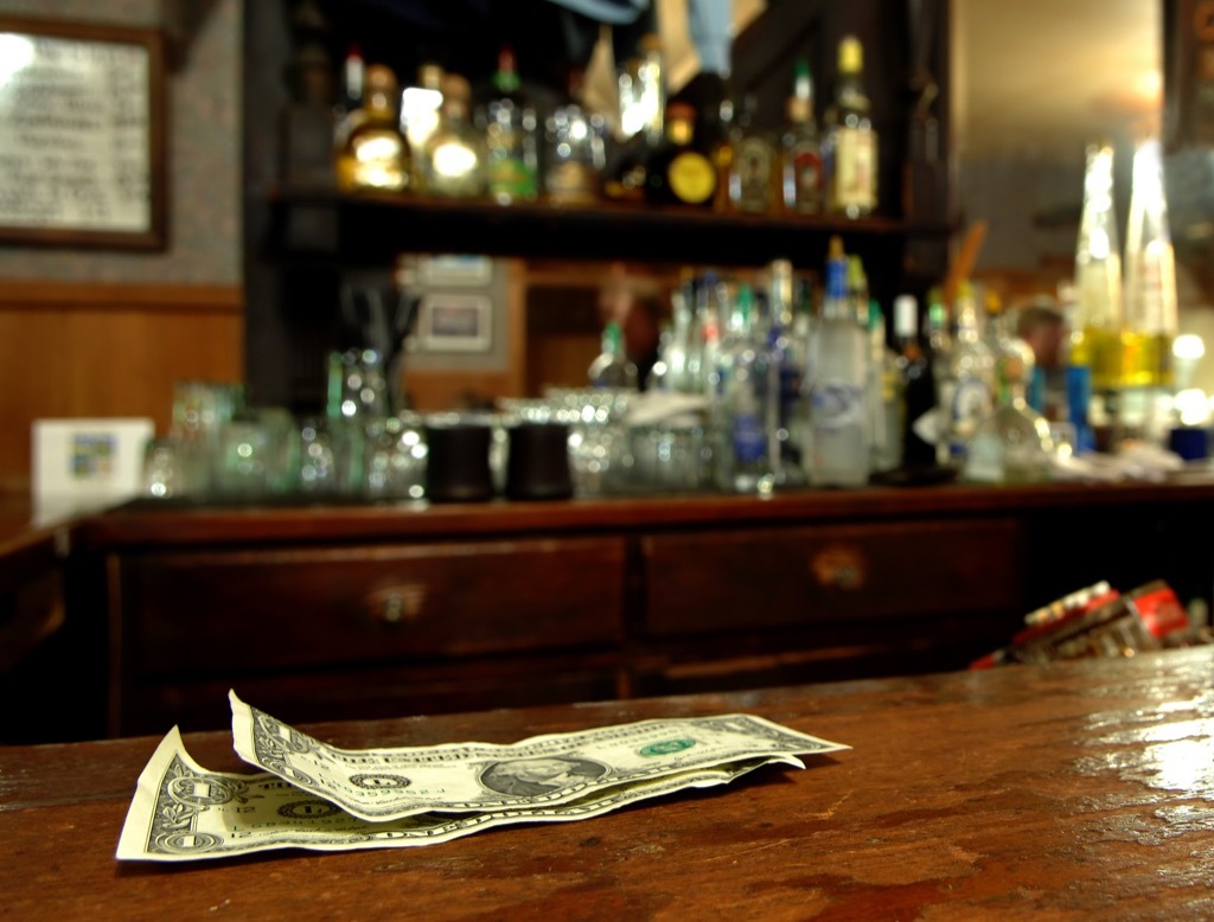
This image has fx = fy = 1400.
The black cup at (458, 461): how wide? No need to be exact.
0.1 m
